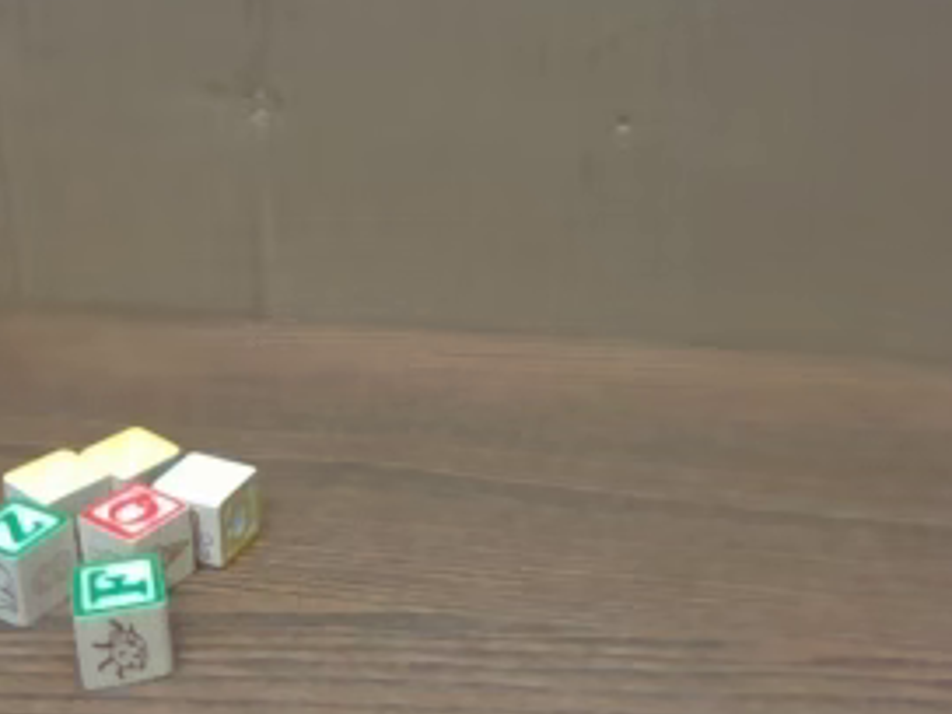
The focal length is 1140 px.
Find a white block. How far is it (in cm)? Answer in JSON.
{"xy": [15, 544], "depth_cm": 39.5}
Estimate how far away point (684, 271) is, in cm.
60.3
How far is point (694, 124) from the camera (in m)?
0.57
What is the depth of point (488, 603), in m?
0.41
